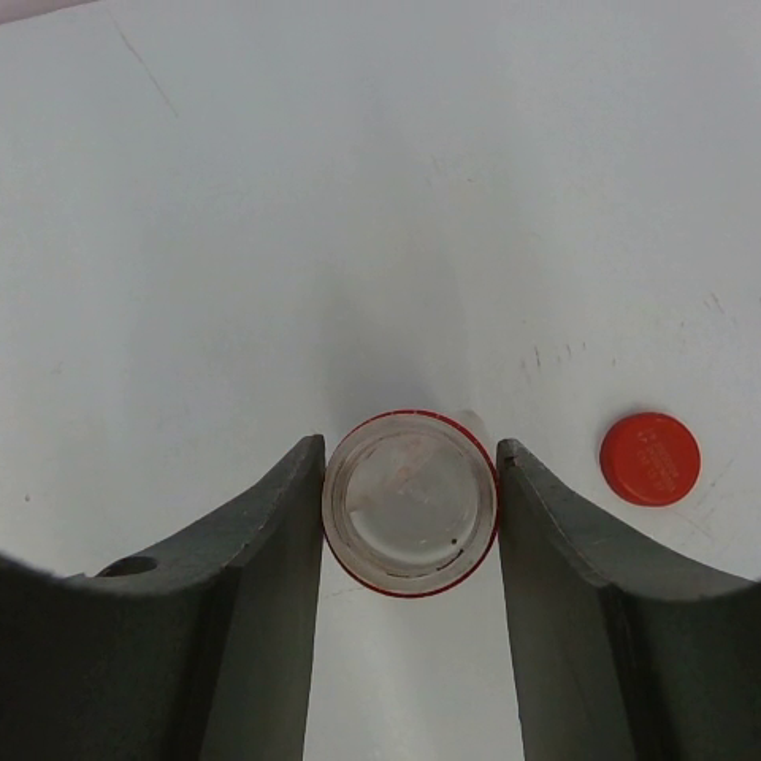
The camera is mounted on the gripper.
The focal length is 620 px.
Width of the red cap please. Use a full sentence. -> Side to side, the width of the red cap is about 0.040 m.
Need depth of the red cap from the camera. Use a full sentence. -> From where the picture was taken, the red cap is about 0.259 m away.
